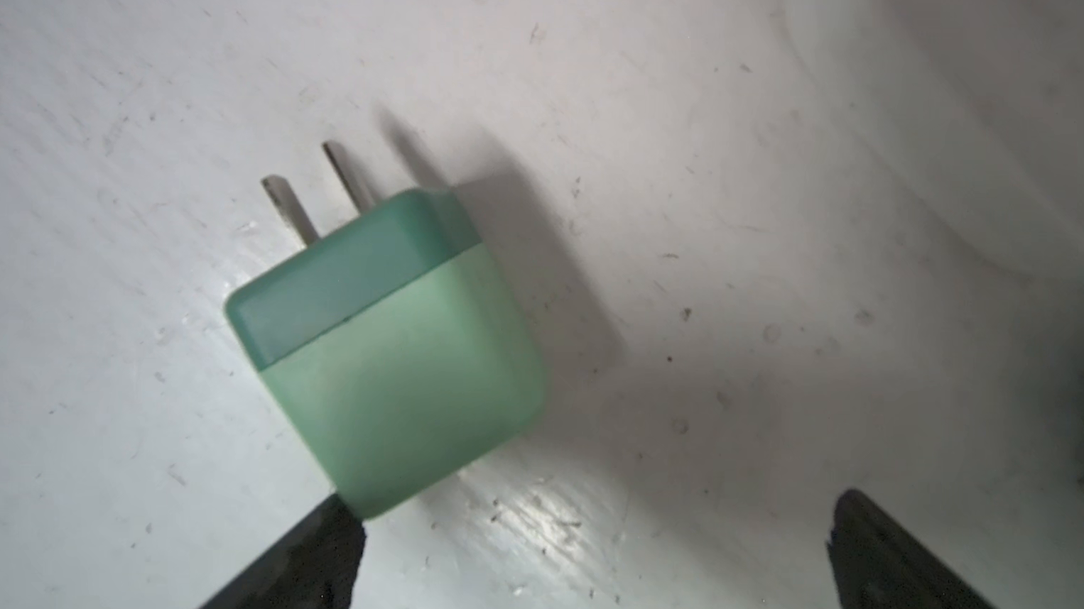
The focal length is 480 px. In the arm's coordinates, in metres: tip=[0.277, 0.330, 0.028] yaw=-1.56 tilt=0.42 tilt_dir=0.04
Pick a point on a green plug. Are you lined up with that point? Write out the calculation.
Green plug: at (391, 354)
Where the gripper would land: (593, 468)
Offset right in the image ~ -0.034 m
Offset up in the image ~ 0.033 m
Image right, in the arm's axes = (cos(yaw), sin(yaw)) = (cos(-1.56), sin(-1.56)) = (0.011, -1.000)
Image up, in the arm's axes = (-sin(yaw), cos(yaw)) = (1.000, 0.011)
Move = offset right * image right + offset up * image up = -0.034 * (0.011, -1.000) + 0.033 * (1.000, 0.011) = (0.033, 0.034) m
Target = tip + move = (0.277, 0.330) + (0.033, 0.034) = (0.310, 0.364) m
Length of the move = sqrt(0.033**2 + 0.034**2) = 0.047 m
Lined up (within 0.02 m)? 0.047 >= 0.02, so no
